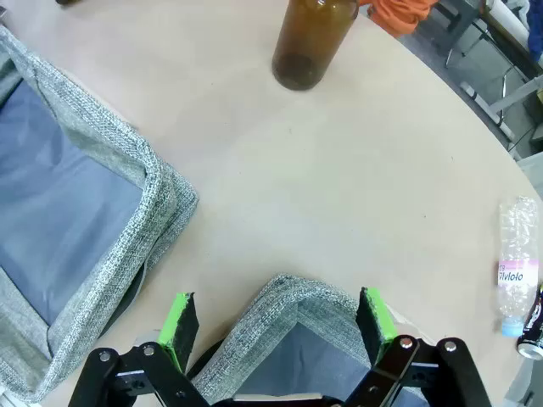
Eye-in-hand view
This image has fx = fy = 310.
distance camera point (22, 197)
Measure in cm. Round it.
23 cm.
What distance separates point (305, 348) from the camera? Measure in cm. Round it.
25 cm.
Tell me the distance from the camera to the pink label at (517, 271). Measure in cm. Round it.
31 cm.
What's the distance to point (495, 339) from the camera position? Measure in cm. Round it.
29 cm.
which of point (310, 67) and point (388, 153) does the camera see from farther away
Point (388, 153).
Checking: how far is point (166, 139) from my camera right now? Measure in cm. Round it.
27 cm.
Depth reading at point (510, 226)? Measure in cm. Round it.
32 cm.
